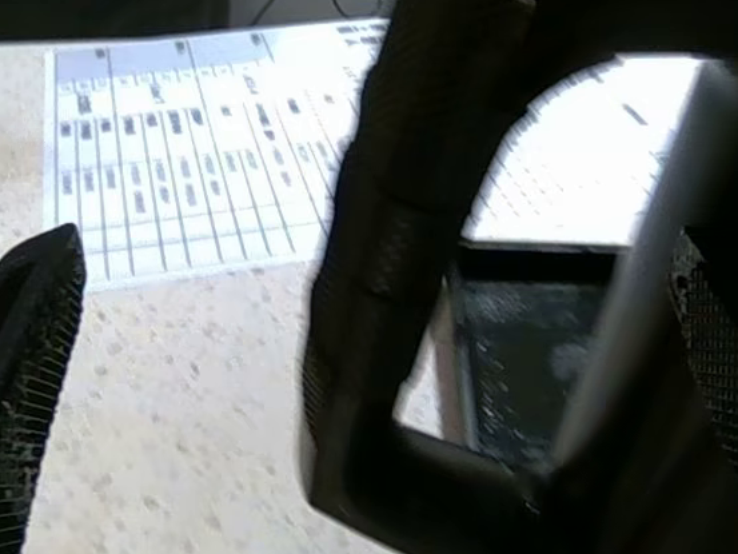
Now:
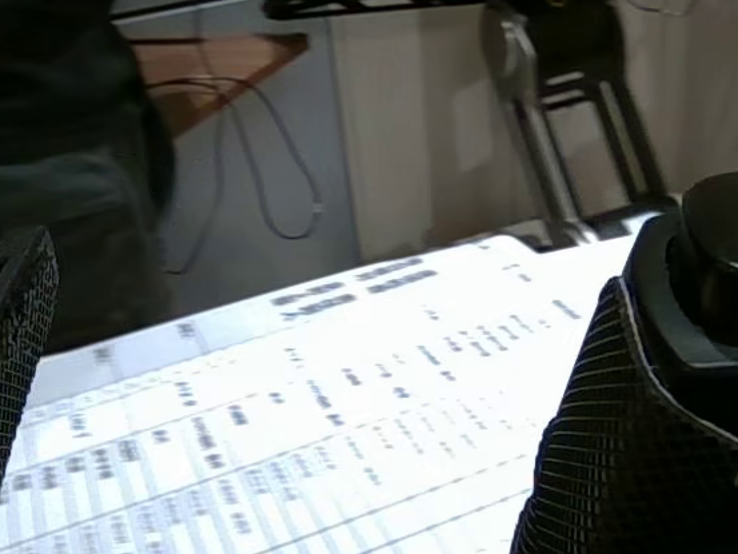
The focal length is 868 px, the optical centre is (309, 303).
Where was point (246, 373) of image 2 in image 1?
[304, 78]
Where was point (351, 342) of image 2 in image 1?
hidden
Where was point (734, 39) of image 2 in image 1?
out of view
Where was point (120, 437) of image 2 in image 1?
[192, 107]
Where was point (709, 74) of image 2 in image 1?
out of view
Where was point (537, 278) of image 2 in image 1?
hidden
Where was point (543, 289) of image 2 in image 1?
hidden
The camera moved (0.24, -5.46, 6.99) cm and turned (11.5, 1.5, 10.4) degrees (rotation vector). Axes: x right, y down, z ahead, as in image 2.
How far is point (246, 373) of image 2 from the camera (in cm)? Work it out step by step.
Same point in image 1: (304, 78)
Lens distortion: small
With the camera's turn undone = (304, 78) rotated by (-11.5, -1.5, -10.4) degrees = (258, 262)
Shift in y = 262 - 373 = -111 px
Pixels from centre = 262 - 303 = -41 px
Depth = (focal length · move down - pixels from centre · move ahead) / shift = (868 · (-5.46) - (-41) · 6.99) / (-111) = (-4739.28 - (-286.59)) / (-111) = -4452.69 / (-111) = 40.1 cm
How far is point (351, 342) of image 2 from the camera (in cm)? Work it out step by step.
Same point in image 1: hidden, so can't triangulate
Estimated depth ≈ 41.2 cm
